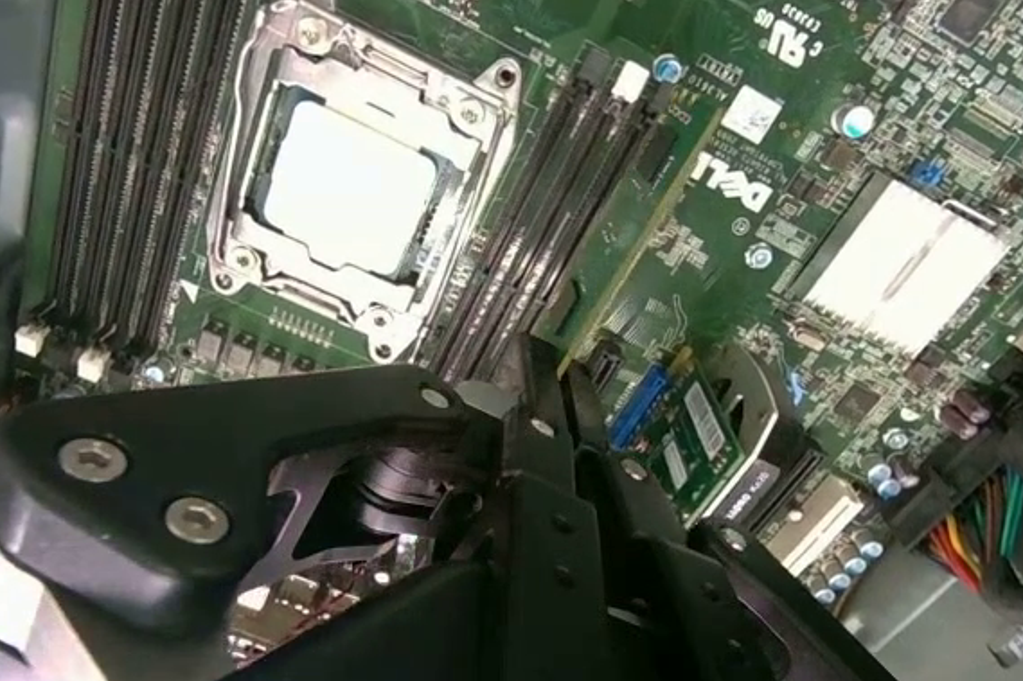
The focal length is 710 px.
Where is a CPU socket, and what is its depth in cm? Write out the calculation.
Position in the image: (362, 180)
Opposite edges: (318, 313), (393, 45)
Size in the image = √((393 − 318)² + (313 − 45)²) = 278 px
True size ≈ 8.4 cm
Depth = focal length × true size ÷ size in the image = 710 × 8.4 ÷ 278 = 21.5 cm
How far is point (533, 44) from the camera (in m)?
0.193
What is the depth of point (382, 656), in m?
0.070
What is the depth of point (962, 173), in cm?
20.5
